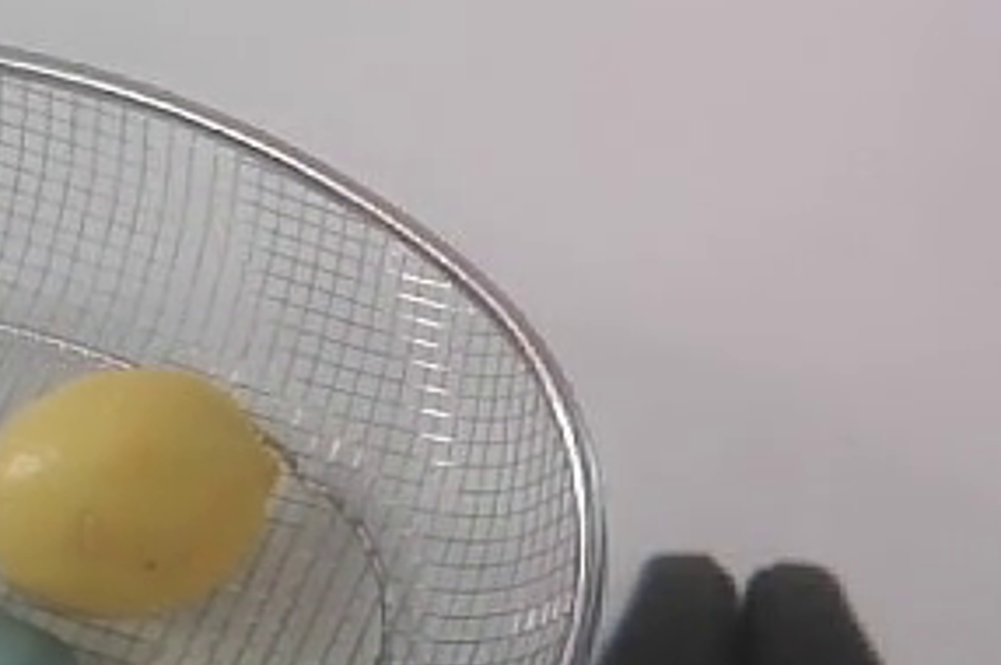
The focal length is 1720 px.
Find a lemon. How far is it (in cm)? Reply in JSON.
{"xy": [127, 488], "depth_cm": 39.6}
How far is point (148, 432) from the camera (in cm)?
40.1
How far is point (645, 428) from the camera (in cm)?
48.3
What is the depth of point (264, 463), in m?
0.423
